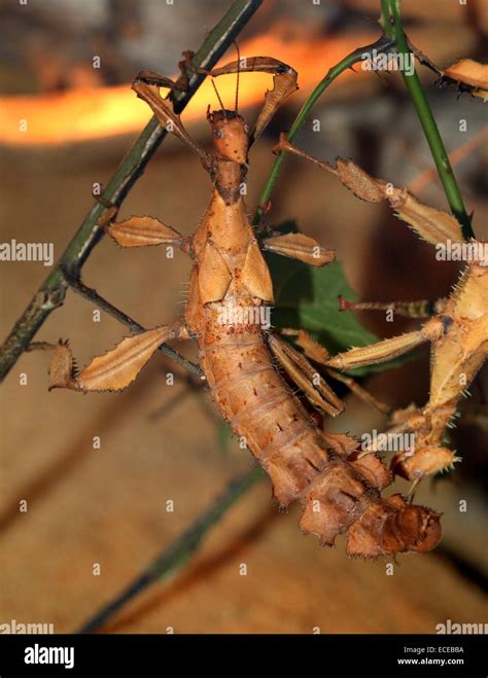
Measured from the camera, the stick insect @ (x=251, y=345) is 0.26 m away.
